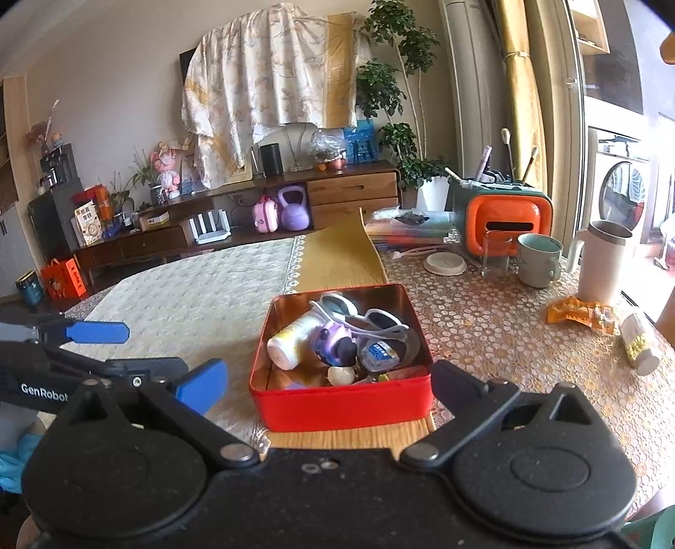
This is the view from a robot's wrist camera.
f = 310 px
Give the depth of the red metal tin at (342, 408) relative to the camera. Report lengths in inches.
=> 11.2 in.
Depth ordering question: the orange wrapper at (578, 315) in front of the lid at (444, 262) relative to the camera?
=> Yes.
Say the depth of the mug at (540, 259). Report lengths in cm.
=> 43.8 cm.
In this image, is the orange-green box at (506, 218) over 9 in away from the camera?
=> Yes.
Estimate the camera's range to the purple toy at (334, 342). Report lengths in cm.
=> 33.8 cm.
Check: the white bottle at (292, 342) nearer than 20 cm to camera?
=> No.
